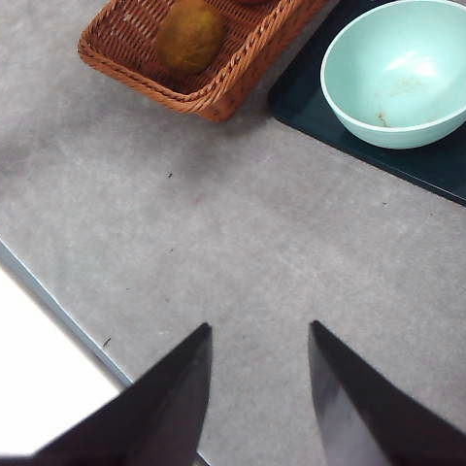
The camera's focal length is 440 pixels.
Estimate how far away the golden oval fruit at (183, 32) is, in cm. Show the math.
Real span ≈ 5.7 cm
Edges: (162, 22), (218, 50)
Apparent span = sqrt((218 - 162)^2 + (50 - 22)^2) = 63 px
Depth = focal length * real span / apparent span = 440 * 5.7 / 63 = 39.8 cm
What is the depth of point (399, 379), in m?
0.29
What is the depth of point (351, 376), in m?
0.09
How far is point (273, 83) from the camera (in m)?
0.42
